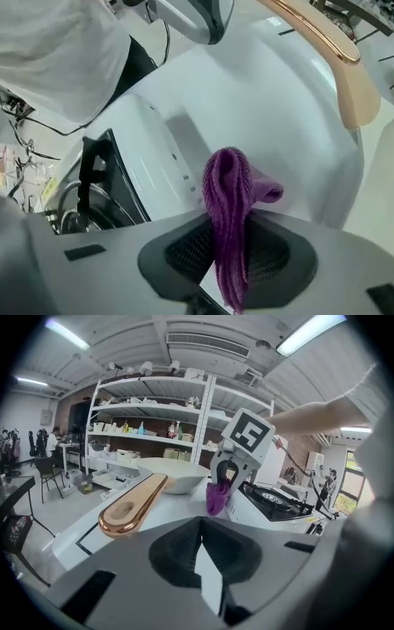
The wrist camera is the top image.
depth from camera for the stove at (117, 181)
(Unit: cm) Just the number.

12.2

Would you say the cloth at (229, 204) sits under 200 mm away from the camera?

Yes.

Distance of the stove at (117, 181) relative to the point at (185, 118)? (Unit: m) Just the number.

0.122

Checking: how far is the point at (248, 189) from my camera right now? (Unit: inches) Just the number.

3.6

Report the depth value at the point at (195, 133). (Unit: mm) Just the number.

191

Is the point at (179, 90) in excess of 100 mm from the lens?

Yes.

